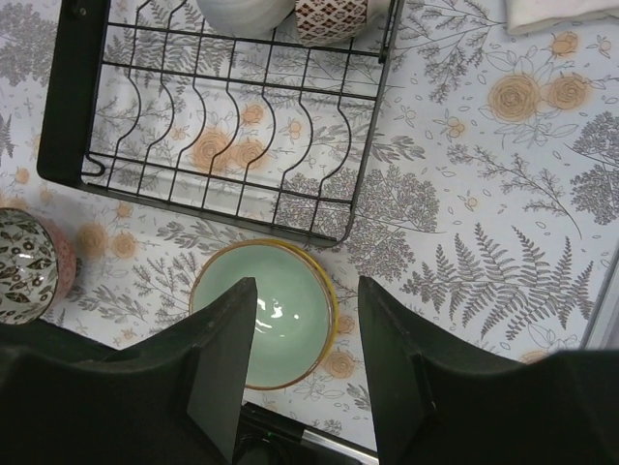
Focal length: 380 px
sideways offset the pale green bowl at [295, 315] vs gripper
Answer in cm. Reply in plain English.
The sideways correction needed to align the end effector with the pale green bowl at [295, 315] is 1.1 cm to the left.
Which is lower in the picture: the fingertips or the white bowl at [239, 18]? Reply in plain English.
The fingertips are lower in the picture.
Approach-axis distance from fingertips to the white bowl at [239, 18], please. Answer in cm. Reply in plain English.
The approach-axis offset between the TCP and the white bowl at [239, 18] is 22.3 cm.
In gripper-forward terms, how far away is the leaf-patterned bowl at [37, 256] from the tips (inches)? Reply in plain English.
The fingertips would draw even with the leaf-patterned bowl at [37, 256] after a forward move of 6.7 in.
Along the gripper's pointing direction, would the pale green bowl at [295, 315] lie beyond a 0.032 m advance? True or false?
true
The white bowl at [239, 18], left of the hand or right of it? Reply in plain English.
Relative to the gripper, the white bowl at [239, 18] is on the left.
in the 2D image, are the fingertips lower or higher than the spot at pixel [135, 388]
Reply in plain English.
In the 2D image, the fingertips appear higher than the spot at pixel [135, 388].
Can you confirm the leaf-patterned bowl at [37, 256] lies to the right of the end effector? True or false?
false
